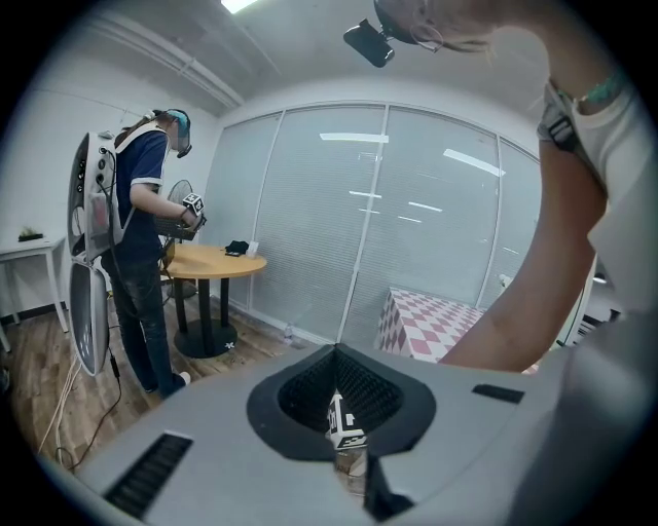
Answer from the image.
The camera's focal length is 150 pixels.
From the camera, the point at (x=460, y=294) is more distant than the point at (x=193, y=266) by 35cm.
